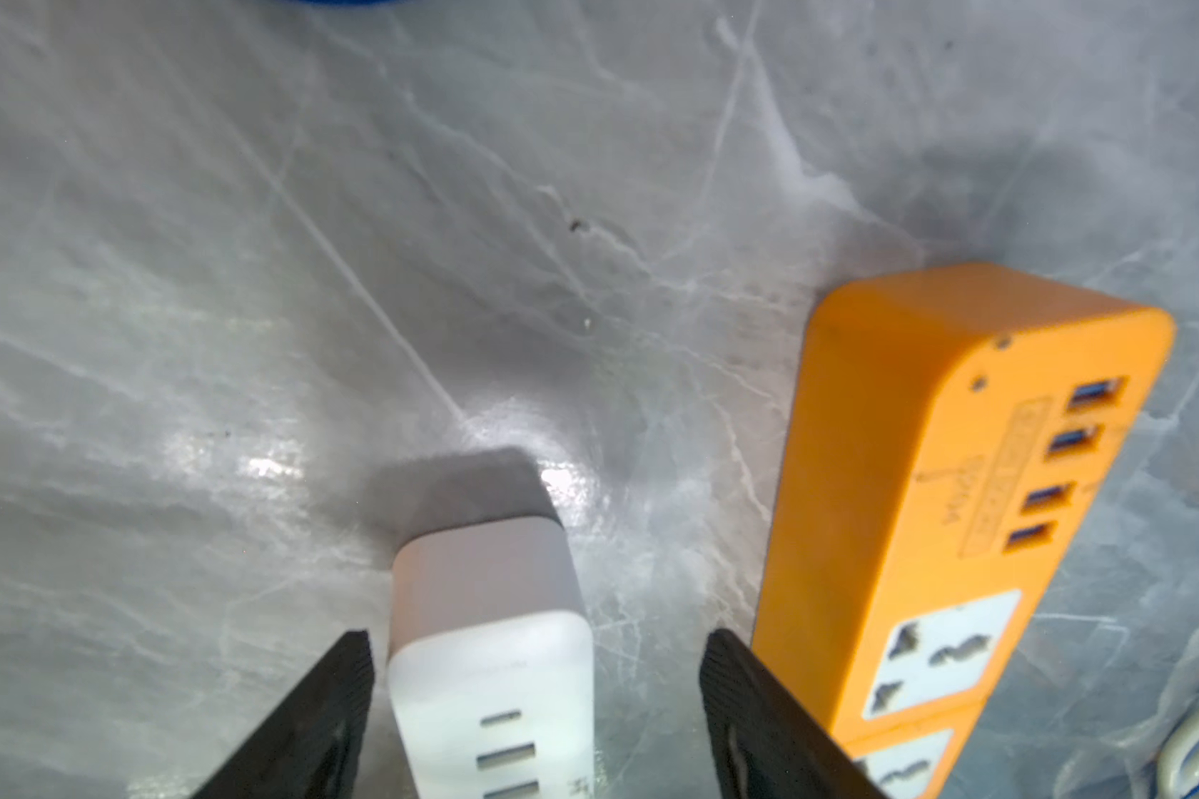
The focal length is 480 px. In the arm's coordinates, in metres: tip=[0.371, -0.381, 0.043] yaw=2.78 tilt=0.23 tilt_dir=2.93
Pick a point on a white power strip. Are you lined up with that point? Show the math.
White power strip: at (494, 632)
Spot straight below the gripper: (541, 656)
Offset right in the image ~ -0.008 m
Offset up in the image ~ 0.011 m
Image right, in the arm's axes = (cos(yaw), sin(yaw)) = (cos(2.78), sin(2.78)) = (-0.935, 0.354)
Image up, in the arm's axes = (-sin(yaw), cos(yaw)) = (-0.354, -0.935)
Move = offset right * image right + offset up * image up = -0.008 * (-0.935, 0.354) + 0.011 * (-0.354, -0.935) = (0.004, -0.013) m
New position = tip + move = (0.371, -0.381) + (0.004, -0.013) = (0.375, -0.394) m
Length of the move = sqrt(0.004**2 + (-0.013)**2) = 0.014 m
Lined up (within 0.02 m)? 0.014 < 0.02, so yes
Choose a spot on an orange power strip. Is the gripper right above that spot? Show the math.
Orange power strip: at (946, 484)
Spot straight below the gripper: (541, 656)
Offset right in the image ~ 0.075 m
Offset up in the image ~ 0.034 m
Image right, in the arm's axes = (cos(yaw), sin(yaw)) = (cos(2.78), sin(2.78)) = (-0.935, 0.354)
Image up, in the arm's axes = (-sin(yaw), cos(yaw)) = (-0.354, -0.935)
Move = offset right * image right + offset up * image up = 0.075 * (-0.935, 0.354) + 0.034 * (-0.354, -0.935) = (-0.082, -0.005) m
New position = tip + move = (0.371, -0.381) + (-0.082, -0.005) = (0.289, -0.386) m
Length of the move = sqrt((-0.082)**2 + (-0.005)**2) = 0.082 m
Lined up (within 0.02 m)? 0.082 >= 0.02, so no
